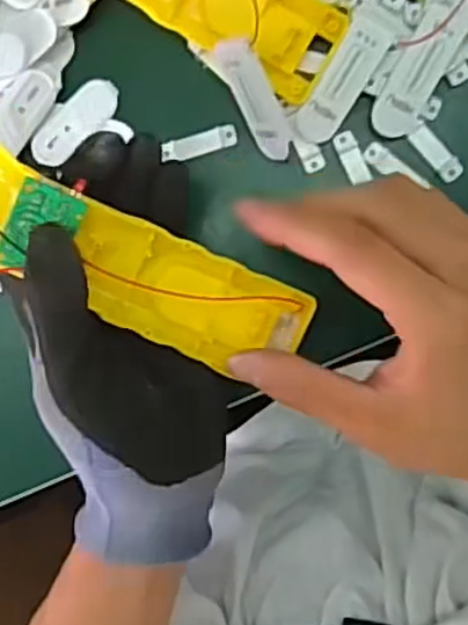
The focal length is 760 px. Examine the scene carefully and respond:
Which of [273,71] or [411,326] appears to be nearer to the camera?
[411,326]

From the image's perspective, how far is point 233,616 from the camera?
446 millimetres

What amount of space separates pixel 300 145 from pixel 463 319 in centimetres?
13.1

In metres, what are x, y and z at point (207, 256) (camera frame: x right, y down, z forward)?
(-0.011, -0.022, 0.306)

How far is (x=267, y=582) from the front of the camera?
0.447m

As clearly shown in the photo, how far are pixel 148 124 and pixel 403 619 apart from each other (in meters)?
0.293

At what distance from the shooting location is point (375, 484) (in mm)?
467

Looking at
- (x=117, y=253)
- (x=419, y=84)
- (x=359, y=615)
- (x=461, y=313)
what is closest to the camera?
(x=461, y=313)

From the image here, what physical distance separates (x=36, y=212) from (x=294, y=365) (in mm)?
112

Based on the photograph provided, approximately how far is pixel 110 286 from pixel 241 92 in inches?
4.19

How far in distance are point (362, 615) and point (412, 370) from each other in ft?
0.686

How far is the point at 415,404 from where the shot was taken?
27.5 centimetres

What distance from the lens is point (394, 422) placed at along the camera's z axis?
0.279 m

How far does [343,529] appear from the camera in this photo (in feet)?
1.446

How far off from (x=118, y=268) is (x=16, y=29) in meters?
0.131

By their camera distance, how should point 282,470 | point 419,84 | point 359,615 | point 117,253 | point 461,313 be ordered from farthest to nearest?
1. point 282,470
2. point 359,615
3. point 419,84
4. point 117,253
5. point 461,313

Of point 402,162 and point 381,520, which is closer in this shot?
point 402,162

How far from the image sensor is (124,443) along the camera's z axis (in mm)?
278

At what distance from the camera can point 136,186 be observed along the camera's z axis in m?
0.311

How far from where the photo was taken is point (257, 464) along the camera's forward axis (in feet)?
1.609

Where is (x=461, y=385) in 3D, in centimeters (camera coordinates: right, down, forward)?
(8.0, 2.6, 27.3)

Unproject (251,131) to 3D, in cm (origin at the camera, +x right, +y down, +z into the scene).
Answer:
(0.8, -8.4, 35.7)

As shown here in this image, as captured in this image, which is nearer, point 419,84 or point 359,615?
point 419,84
